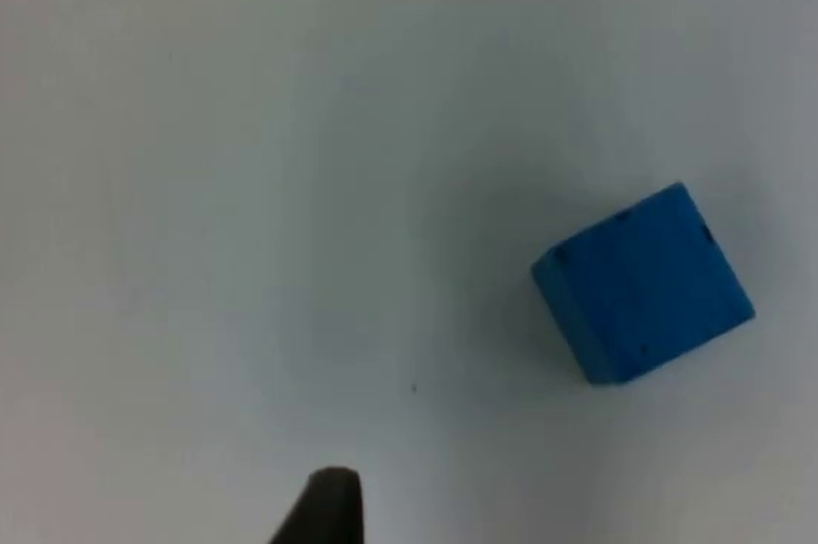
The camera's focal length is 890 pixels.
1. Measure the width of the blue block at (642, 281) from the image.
About 6.4 centimeters
